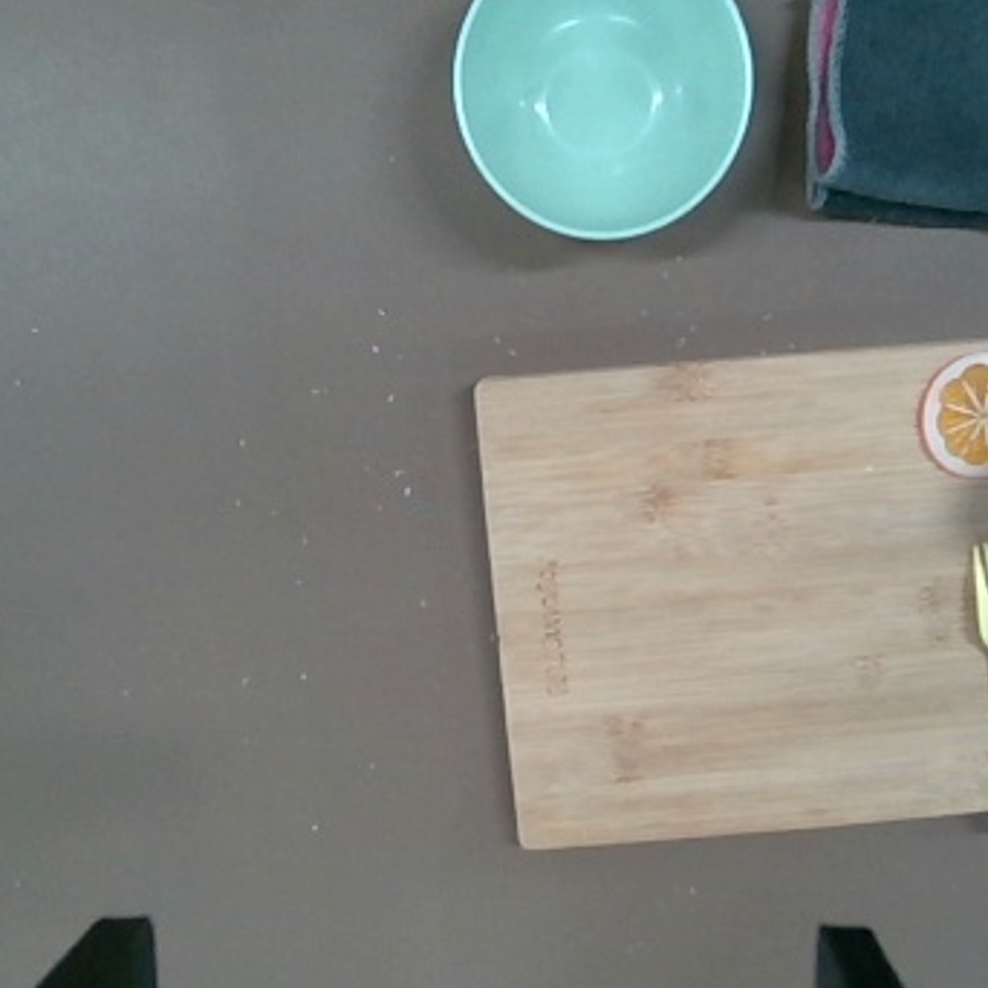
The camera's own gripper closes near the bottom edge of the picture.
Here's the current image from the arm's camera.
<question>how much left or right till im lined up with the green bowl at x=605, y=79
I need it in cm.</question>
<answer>2.9 centimeters right</answer>
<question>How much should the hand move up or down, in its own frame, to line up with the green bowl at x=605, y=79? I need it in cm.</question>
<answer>22.3 centimeters up</answer>
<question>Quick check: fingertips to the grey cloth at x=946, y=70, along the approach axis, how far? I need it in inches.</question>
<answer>about 13.5 inches</answer>
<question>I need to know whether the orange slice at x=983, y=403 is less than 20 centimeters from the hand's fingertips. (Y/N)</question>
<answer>N</answer>
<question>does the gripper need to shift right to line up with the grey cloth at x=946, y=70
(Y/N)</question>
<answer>Y</answer>
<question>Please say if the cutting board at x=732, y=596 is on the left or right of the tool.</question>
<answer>right</answer>
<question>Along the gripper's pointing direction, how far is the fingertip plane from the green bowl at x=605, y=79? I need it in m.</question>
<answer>about 0.348 meters</answer>
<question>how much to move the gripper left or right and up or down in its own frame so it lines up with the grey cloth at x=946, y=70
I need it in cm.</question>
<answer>17.6 centimeters right, 22.6 centimeters up</answer>
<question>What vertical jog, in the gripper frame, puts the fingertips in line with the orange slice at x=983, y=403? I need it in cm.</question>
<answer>8.4 centimeters up</answer>
